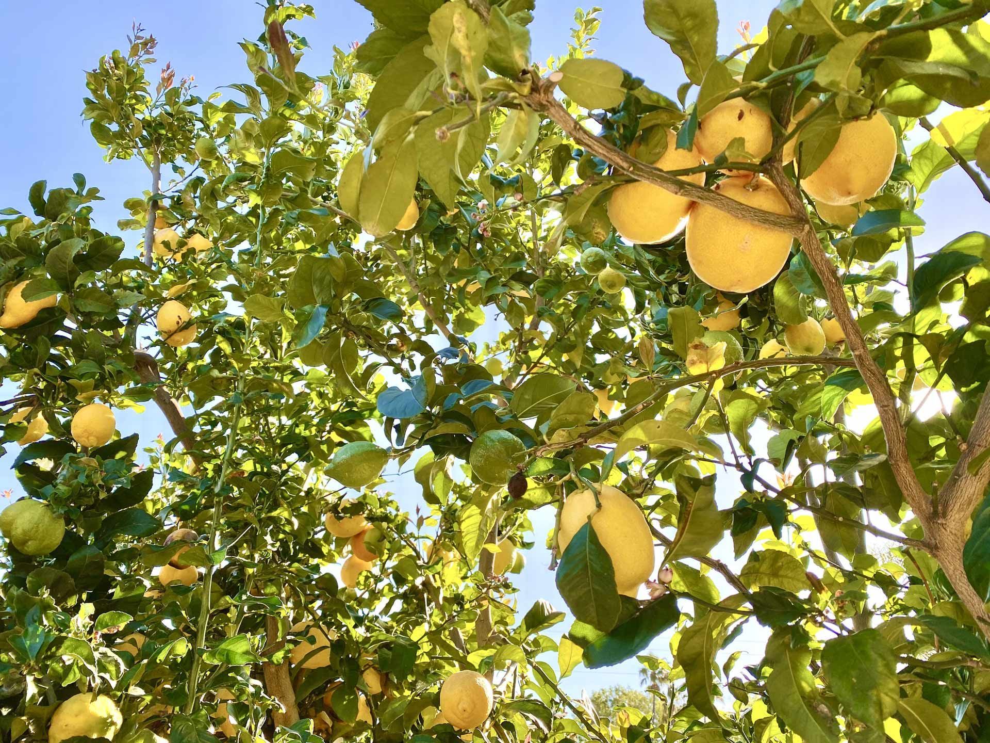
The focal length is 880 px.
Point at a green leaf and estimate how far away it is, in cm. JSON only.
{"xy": [589, 581], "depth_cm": 60.6}
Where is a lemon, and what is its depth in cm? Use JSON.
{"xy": [738, 239], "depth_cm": 63.6}
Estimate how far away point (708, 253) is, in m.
0.653
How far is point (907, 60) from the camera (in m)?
0.526
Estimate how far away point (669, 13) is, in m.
0.564
